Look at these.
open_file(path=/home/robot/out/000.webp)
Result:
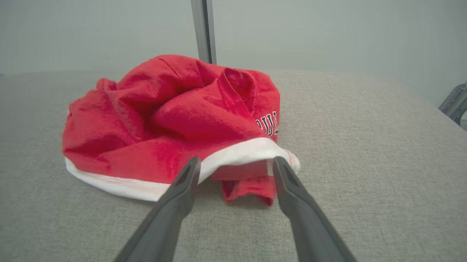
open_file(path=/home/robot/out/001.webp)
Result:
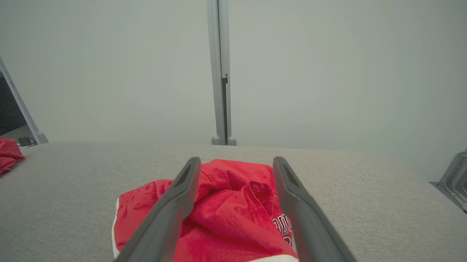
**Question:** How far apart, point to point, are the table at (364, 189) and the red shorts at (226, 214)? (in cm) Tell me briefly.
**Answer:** Close to 27.2 centimeters.

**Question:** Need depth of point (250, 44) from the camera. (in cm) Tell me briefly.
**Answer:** Roughly 62.3 centimeters.

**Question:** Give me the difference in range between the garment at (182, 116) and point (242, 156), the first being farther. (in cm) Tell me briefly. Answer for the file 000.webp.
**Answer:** Roughly 3.2 centimeters.

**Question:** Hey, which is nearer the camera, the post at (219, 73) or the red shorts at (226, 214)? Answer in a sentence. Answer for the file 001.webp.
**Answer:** That would be the red shorts.

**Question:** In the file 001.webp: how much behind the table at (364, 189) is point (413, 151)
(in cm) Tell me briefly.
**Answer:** About 40.3 centimeters.

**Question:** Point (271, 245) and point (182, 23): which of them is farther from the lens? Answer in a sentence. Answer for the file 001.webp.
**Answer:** My answer is point (182, 23).

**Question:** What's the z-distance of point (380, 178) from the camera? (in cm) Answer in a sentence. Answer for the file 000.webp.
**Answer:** Point (380, 178) sits about 17.4 centimeters away.

